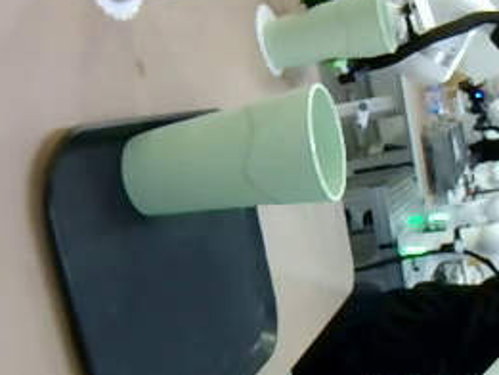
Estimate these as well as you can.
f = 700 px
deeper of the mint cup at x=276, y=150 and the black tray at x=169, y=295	black tray
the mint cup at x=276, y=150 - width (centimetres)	7.3
